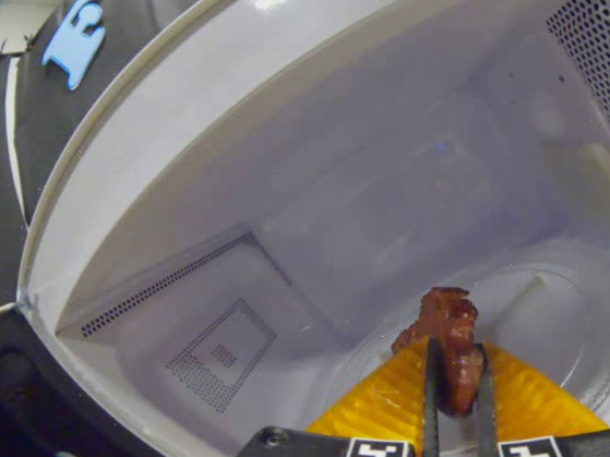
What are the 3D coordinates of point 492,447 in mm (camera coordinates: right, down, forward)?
(38, 63, 61)

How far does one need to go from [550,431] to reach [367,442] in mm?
49

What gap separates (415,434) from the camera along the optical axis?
7.5 cm

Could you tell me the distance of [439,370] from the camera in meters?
0.11

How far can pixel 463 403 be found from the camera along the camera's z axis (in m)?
0.10

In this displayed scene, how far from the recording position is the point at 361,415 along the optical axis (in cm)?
8.9

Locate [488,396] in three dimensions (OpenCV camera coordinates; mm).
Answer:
(51, 62, 87)

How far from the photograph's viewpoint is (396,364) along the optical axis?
0.12 metres

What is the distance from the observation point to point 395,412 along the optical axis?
0.290 feet

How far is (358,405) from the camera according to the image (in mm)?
95

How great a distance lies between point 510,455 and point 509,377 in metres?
0.05

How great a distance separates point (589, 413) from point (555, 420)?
1.1cm

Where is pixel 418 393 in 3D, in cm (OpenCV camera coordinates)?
(3.1, 6.2, 9.8)

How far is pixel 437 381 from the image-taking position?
10.6 cm

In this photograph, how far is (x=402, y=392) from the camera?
0.328ft
